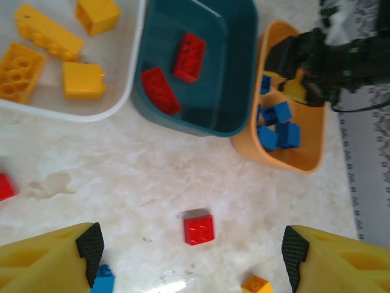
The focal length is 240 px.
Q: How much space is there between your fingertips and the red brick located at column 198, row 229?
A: I'd put it at 24.1 cm.
